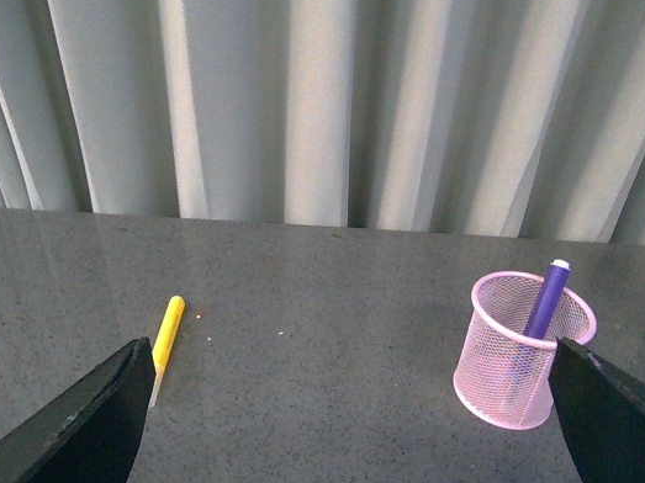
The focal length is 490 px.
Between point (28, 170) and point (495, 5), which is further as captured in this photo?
point (28, 170)

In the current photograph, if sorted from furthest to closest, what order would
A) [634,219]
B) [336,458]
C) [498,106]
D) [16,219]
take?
[634,219] > [16,219] > [498,106] > [336,458]

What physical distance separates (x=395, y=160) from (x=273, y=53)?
19.8 centimetres

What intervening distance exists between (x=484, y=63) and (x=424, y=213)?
0.651 ft

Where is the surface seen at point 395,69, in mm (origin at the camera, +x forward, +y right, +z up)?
(586, 85, 201)

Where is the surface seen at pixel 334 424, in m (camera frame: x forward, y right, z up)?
(0.386, 0.010, -0.145)

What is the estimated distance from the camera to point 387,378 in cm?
43.3

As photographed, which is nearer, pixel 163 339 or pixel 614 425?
pixel 614 425

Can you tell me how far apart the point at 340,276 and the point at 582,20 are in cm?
40.0

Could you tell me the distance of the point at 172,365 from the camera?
431 mm

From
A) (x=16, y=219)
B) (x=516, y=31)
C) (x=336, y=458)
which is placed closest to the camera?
(x=336, y=458)

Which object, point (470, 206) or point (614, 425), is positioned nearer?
point (614, 425)

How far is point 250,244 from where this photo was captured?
62.7cm

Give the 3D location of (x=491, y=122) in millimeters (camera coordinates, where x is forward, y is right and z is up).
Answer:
(616, 207, 146)

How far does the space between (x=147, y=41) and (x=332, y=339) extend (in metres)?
0.42

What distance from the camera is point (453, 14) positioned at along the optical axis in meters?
0.53

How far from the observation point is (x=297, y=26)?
0.55 metres

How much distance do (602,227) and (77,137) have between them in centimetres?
71.1

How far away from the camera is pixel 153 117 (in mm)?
639

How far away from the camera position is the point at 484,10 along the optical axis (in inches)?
22.02

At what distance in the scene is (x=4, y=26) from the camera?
1.766 feet

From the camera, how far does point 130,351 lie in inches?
3.49

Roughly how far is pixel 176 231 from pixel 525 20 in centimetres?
48.0
